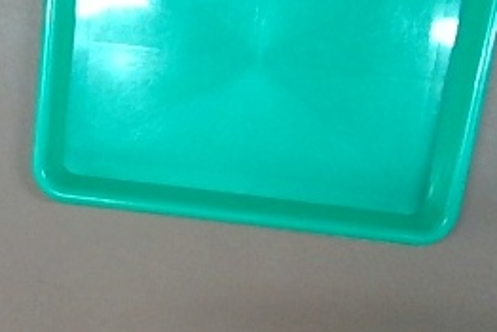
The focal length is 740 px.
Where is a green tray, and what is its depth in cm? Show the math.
Location: (268, 46)
Endpoints: (45, 27), (486, 75)
Size in pixels = √((486 − 45)² + (75 − 27)²) = 444 px
True size ≈ 33.6 cm
Distance from the camera = focal length × true size / size in pixels = 740 × 33.6 / 444 = 56.0 cm
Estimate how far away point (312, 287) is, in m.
0.622
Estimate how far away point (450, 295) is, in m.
0.618
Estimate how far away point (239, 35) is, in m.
0.572
